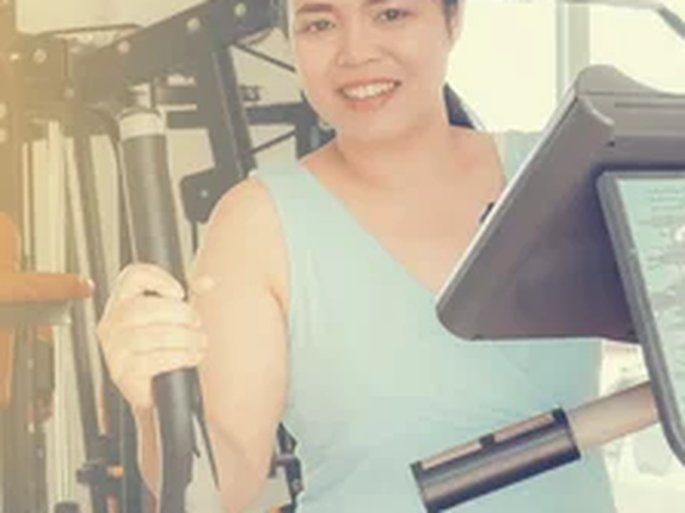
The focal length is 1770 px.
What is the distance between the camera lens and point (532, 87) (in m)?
5.55

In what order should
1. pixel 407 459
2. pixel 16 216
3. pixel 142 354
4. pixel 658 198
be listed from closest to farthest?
pixel 658 198 < pixel 142 354 < pixel 407 459 < pixel 16 216

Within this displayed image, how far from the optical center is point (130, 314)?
1113mm

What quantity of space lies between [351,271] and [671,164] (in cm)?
51

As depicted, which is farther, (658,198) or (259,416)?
(259,416)

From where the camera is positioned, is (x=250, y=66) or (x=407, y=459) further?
(x=250, y=66)

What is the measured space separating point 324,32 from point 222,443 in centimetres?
34

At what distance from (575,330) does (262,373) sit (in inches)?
15.5

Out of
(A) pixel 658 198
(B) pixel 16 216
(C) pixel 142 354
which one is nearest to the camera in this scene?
(A) pixel 658 198

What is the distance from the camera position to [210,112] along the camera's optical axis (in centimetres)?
319

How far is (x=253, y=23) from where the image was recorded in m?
3.15

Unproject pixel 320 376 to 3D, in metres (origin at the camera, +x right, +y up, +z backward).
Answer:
(-0.02, -0.09, -1.34)

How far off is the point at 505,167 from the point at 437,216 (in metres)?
0.11

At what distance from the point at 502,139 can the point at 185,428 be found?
54 centimetres

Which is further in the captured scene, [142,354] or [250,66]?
[250,66]

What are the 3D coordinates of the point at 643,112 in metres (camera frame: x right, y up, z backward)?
(0.14, 0.07, -0.85)

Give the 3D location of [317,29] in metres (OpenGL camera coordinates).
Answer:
(-0.02, 0.18, -1.42)

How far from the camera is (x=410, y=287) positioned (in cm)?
136

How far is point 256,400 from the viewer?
4.49 ft

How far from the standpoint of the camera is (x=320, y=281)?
4.45ft

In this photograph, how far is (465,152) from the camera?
150cm

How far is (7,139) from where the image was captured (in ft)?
11.0

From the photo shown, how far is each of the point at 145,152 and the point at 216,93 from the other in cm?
214
